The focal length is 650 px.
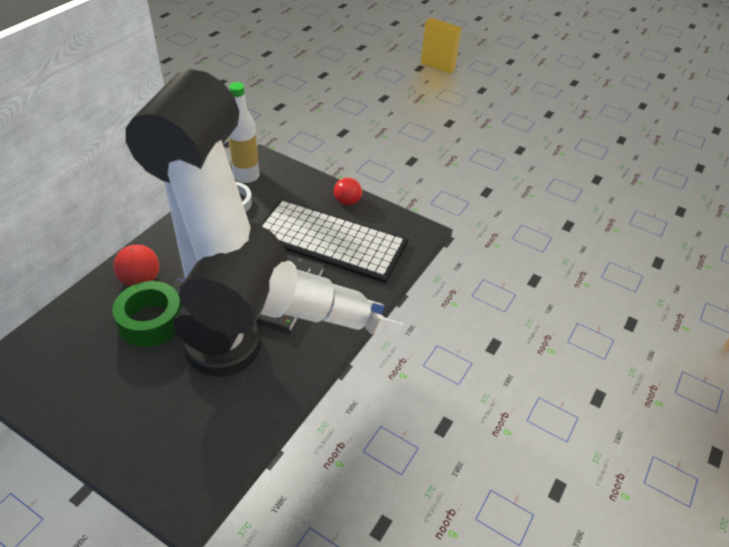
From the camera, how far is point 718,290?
218.7 cm

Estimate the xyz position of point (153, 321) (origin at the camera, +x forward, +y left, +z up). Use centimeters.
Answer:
(114.8, 37.1, -8.4)

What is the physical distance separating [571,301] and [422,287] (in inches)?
19.30

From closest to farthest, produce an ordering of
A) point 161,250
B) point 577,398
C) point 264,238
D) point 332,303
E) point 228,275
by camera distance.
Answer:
point 228,275
point 264,238
point 332,303
point 161,250
point 577,398

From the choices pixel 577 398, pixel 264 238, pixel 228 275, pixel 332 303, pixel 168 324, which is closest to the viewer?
pixel 228 275

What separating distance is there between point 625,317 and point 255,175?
4.233ft

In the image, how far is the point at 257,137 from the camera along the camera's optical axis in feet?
8.748

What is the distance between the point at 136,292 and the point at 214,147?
0.481 meters

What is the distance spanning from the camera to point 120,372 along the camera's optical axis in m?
1.130

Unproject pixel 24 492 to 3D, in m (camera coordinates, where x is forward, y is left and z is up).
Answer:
(1.614, 0.834, -0.537)

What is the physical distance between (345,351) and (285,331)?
11.8cm

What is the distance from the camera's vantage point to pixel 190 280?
2.592 feet

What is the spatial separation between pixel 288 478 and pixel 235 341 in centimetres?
67.8

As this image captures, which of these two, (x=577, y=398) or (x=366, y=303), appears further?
(x=577, y=398)

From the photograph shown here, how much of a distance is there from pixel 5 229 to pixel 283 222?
63.1cm

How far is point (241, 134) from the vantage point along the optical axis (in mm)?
1399

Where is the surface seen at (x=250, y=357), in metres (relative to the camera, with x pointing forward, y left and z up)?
(1.136, 0.198, -0.146)

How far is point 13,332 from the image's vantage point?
1.178 m

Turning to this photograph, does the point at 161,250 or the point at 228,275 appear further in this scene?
the point at 161,250

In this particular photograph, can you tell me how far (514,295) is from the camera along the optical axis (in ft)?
6.990

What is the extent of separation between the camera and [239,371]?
3.727 ft

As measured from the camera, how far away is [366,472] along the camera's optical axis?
168.8 centimetres
